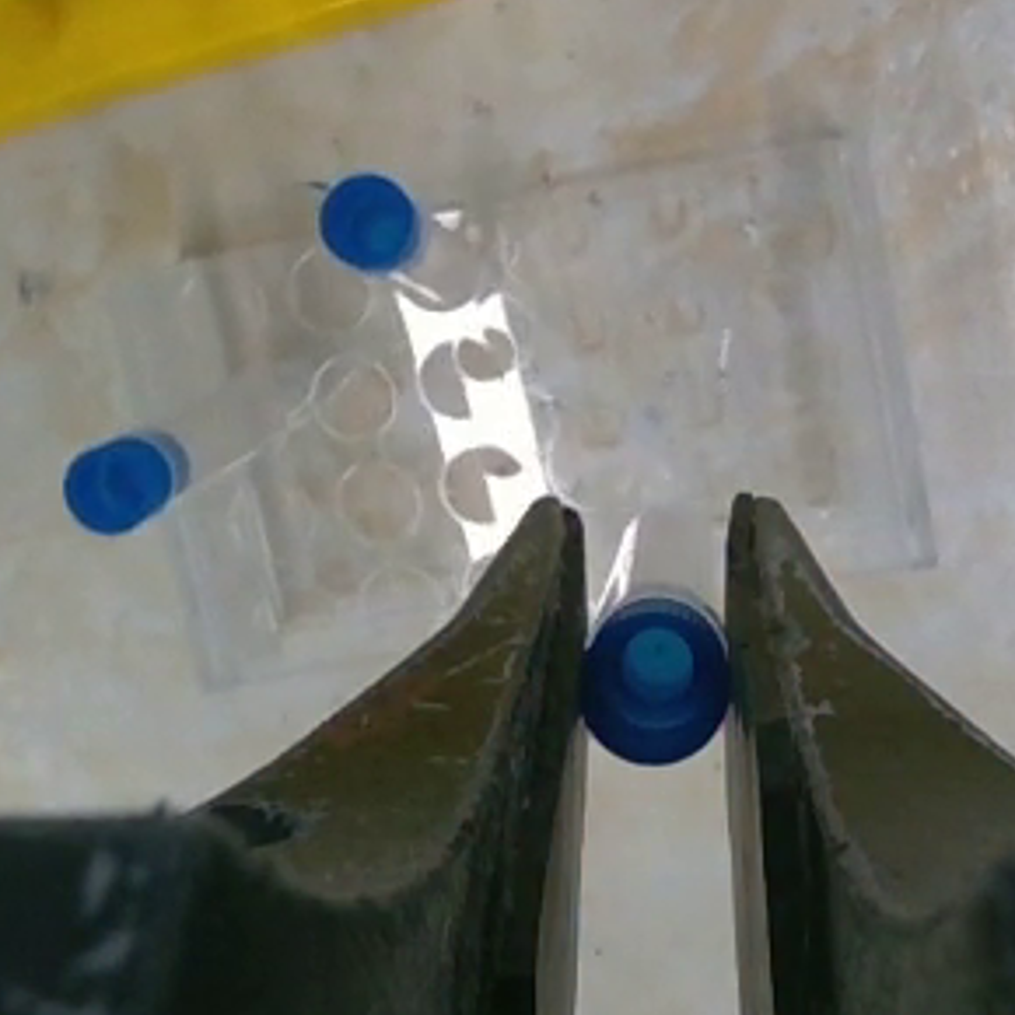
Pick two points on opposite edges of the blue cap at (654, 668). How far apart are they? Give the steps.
Real size ≈ 1.3 cm
Edge pixels: (654, 596), (654, 764)
Size in the image = 764 - 596 = 168 px
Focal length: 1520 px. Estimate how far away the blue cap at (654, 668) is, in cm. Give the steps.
Depth = focal length * real size / size in the image = 1520 * 1.3 / 168 = 11.8 cm
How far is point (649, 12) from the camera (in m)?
0.28
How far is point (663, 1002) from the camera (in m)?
0.31
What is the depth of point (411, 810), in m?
0.08
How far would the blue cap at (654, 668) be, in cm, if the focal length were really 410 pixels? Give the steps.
Depth = focal length * real size / size in the image = 410 * 1.3 / 168 = 3.2 cm
